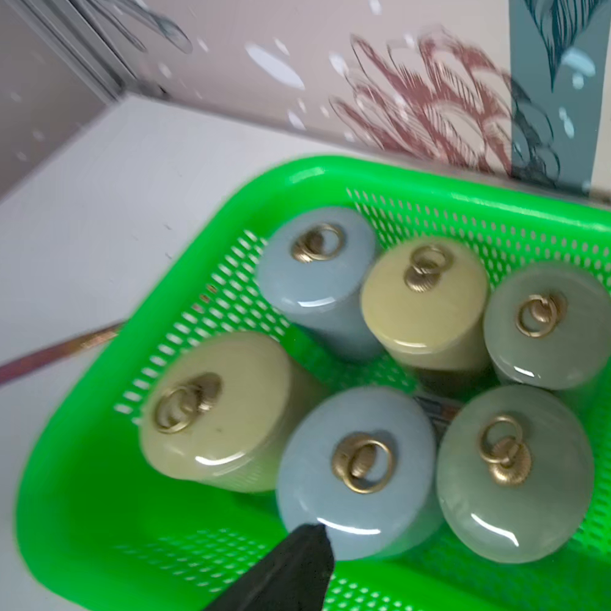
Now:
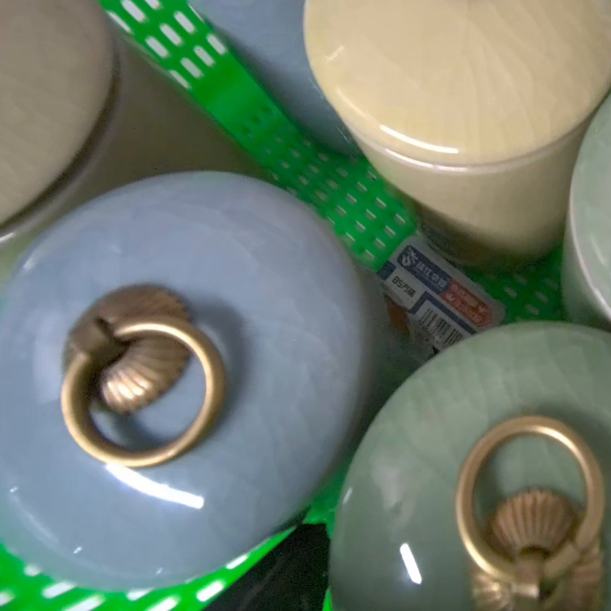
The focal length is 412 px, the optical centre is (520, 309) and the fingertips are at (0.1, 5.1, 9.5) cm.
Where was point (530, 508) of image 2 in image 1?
[502, 441]
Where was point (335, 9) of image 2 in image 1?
[374, 307]
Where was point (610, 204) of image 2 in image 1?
[501, 340]
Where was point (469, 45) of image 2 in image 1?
[430, 304]
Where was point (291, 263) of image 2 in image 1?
[396, 406]
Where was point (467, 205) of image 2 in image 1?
[445, 362]
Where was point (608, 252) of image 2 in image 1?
[506, 357]
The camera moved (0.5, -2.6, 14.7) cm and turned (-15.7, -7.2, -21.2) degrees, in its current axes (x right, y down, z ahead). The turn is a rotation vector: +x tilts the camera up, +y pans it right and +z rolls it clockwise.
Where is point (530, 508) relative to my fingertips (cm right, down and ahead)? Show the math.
Match in image 1: (502, 441)
Lens distortion: small
Without the rotation = (502, 441) rotated by (15.7, 7.2, 21.2) degrees = (528, 321)
Parallax in y = 321 − 508 = -187 px
Pixels from centre = 321 − 309 = 12 px
Depth = (focal length × move down − pixels from centre × move ahead) / parallax = (412 × (-2.6) − 12 × 14.7) / (-187) = (-1071.2 − 176.4) / (-187) = -1247.6 / (-187) = 6.7 cm
Right of the camera ≈ 0.2 cm
Down from the camera ≈ 3.0 cm
From the fingertips = (right, down, depth) − fingertips = (0.2, 3.0, 6.7) − (0.1, 5.1, 9.5) = (0.1, -2.1, -2.8) cm
Between the fingers? no
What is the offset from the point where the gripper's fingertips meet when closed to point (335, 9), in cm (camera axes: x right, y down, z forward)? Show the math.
Match in image 1: (374, 307)
Lens distortion: small, but non-square pixels can throw off triangulation
Depth ≈ 9.7 cm
Right of the camera ≈ -4.4 cm
Down from the camera ≈ -6.6 cm
From the fingertips = (right, down, depth) − fingertips = (-4.4, -6.6, 9.7) − (0.1, 5.1, 9.5) = (-4.5, -11.7, 0.2) cm
Between the fingers? no
